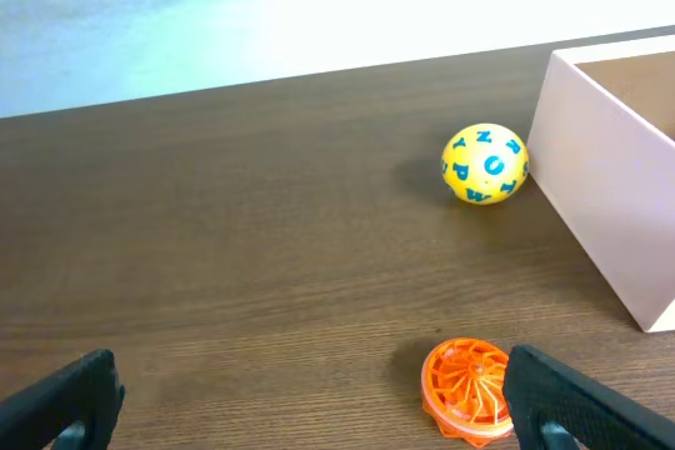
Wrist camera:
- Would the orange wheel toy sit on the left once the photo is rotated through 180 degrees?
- yes
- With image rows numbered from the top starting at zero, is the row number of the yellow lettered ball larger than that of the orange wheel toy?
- no
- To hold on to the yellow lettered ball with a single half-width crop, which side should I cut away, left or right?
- left
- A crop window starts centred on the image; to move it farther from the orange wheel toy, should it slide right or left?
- left
